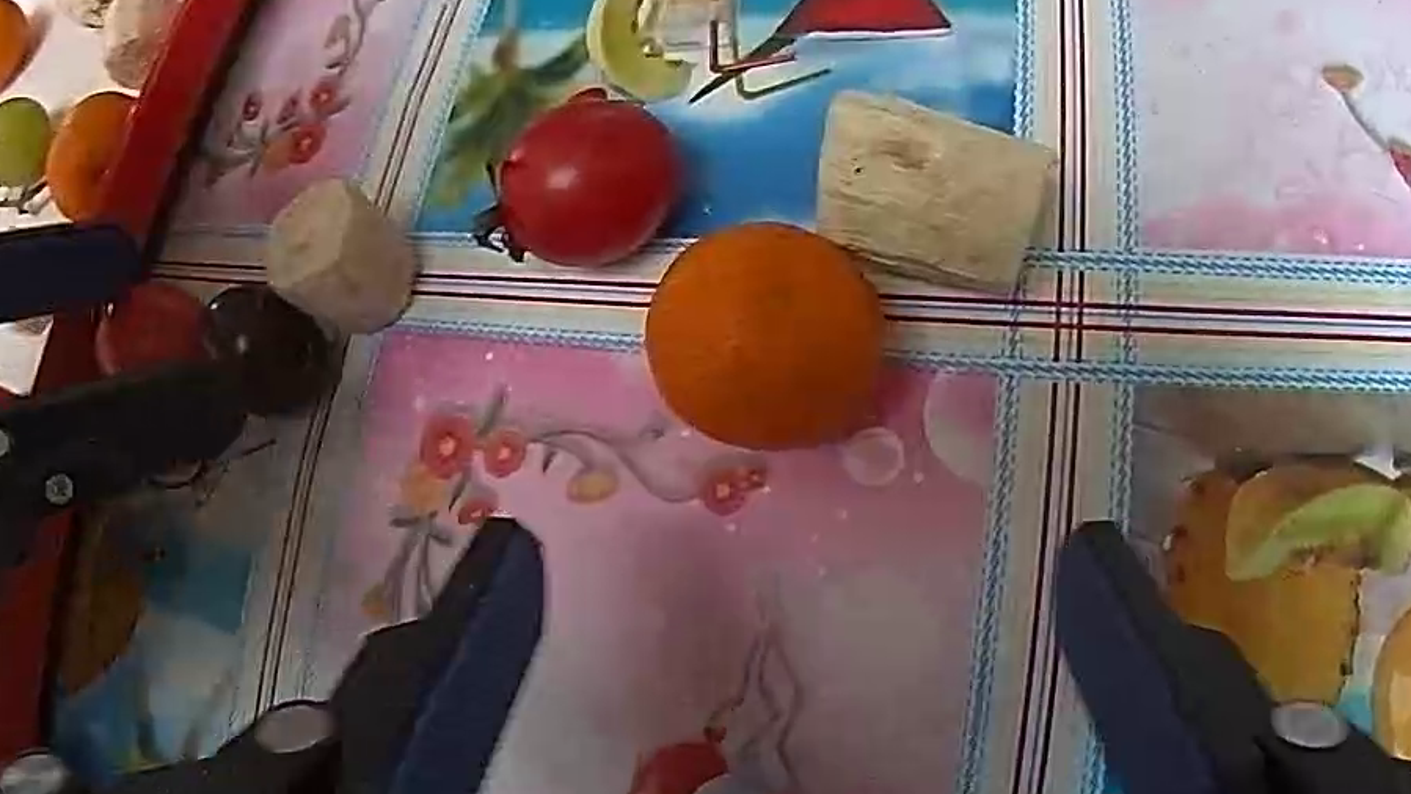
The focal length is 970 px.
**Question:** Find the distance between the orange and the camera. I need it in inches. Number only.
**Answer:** 5.4

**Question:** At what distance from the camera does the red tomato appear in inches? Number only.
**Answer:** 6.4

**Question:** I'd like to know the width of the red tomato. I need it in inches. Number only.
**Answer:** 1.2

